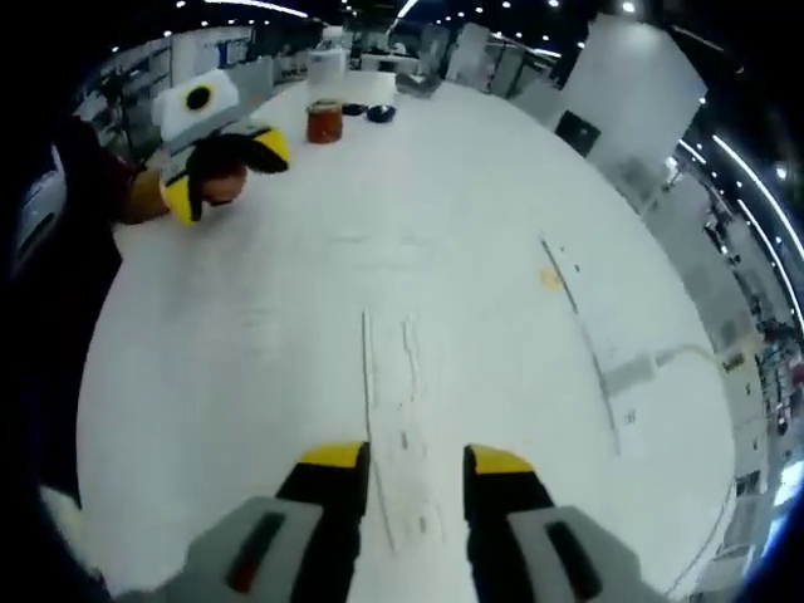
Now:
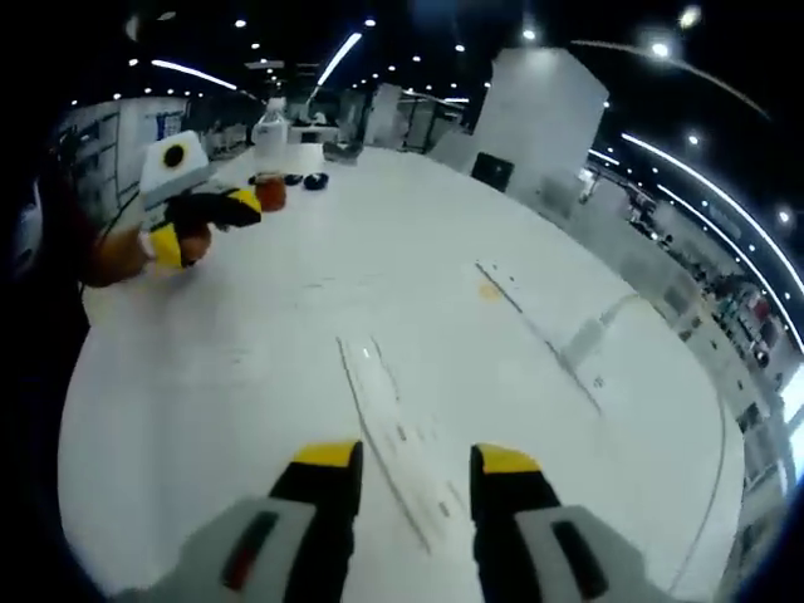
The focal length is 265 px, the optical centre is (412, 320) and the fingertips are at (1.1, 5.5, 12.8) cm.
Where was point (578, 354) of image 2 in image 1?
[620, 383]
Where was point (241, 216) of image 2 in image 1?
[268, 163]
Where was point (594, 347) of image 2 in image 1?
[640, 383]
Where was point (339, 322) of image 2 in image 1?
[374, 288]
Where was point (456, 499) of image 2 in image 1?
[437, 512]
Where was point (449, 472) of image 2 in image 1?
[445, 479]
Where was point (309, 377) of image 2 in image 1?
[328, 352]
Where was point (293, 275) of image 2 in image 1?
[334, 223]
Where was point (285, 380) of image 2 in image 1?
[303, 352]
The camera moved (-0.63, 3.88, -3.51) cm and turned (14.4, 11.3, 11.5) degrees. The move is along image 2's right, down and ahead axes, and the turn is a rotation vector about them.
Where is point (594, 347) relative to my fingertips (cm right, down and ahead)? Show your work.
In image 1: (640, 383)
Lens distortion: significant, but it mostly cancels in the depth
Corrected for the turn = (640, 383) rotated by (-14.4, -11.3, -11.5) degrees = (586, 404)
Disparity in y = 404 - 347 = 57 px
Pixels from centre = 404 - 320 = 84 px
Depth = (focal length · move down - pixels from centre · move ahead) / disparity = (265 · 3.88 - 84 · (-3.51)) / 57 = (1028.2 - (-294.84)) / 57 = 1323.04 / 57 = 23.2 cm
Right of the camera ≈ 19.3 cm
Down from the camera ≈ 2.8 cm
Offset = (right, down, depth) - fingertips = (19.3, 2.8, 23.2) - (1.1, 5.5, 12.8) = (18.2, -2.7, 10.4) cm
Is that point where the fingertips would close? no
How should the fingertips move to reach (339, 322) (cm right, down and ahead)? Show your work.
In image 1: (374, 288)
Lens distortion: small
Corrected for the turn = (374, 288) rotated by (-14.4, -11.3, -11.5) degrees = (319, 369)
Disparity in y = 369 - 322 = 47 px
Pixels from centre = 369 - 320 = 49 px
Depth = (focal length · move down - pixels from centre · move ahead) / disparity = (265 · 3.88 - 49 · (-3.51)) / 47 = (1028.2 - (-171.99)) / 47 = 1200.19 / 47 = 25.5 cm
Right of the camera ≈ -7.2 cm
Down from the camera ≈ 0.1 cm
Offset = (right, down, depth) - fingertips = (-7.2, 0.1, 25.5) - (1.1, 5.5, 12.8) = (-8.3, -5.4, 12.7) cm
Is that point where the fingertips would close? no
